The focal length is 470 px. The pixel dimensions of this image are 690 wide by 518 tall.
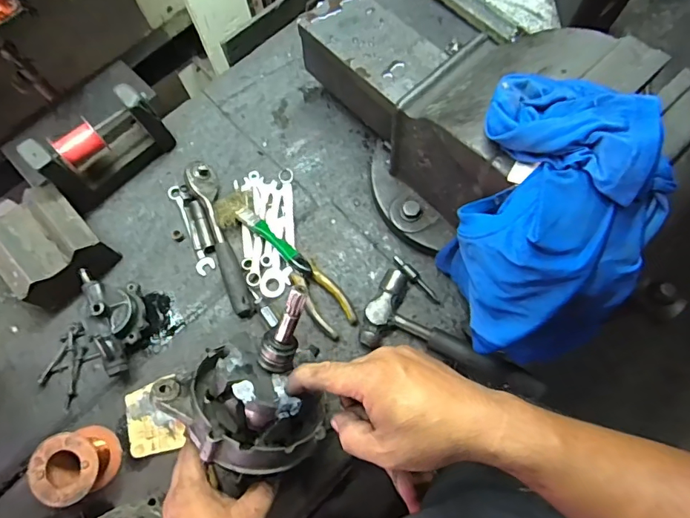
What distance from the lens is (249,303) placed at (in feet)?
2.143

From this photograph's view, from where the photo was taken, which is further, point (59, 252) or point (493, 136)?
point (59, 252)

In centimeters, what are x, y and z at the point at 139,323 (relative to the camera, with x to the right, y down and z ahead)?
(-27.8, 8.8, 63.2)

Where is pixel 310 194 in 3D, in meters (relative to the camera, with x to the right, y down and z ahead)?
(-0.054, -0.101, 0.726)

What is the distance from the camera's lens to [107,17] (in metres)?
1.841

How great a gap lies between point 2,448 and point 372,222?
591mm

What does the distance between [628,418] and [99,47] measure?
7.902 ft

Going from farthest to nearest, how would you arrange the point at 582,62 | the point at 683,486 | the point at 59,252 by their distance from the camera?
the point at 59,252 → the point at 582,62 → the point at 683,486

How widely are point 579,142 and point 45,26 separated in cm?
205.7

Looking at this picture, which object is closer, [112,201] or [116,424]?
[116,424]

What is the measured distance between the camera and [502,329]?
1.550ft

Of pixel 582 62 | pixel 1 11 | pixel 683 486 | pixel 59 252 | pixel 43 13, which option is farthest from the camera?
pixel 43 13

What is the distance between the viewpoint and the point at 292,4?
2.590 ft

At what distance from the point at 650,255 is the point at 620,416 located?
589 millimetres

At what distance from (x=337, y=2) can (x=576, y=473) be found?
0.616m

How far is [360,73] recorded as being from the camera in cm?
60.2

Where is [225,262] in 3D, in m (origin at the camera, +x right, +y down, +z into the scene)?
(-0.169, 0.005, 0.662)

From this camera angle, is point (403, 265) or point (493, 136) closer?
point (493, 136)

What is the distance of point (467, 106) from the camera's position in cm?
47.3

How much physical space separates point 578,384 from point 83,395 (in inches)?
62.11

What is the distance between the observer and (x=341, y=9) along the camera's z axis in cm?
63.2

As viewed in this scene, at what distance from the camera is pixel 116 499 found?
0.609 m

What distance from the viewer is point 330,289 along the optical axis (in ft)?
2.156
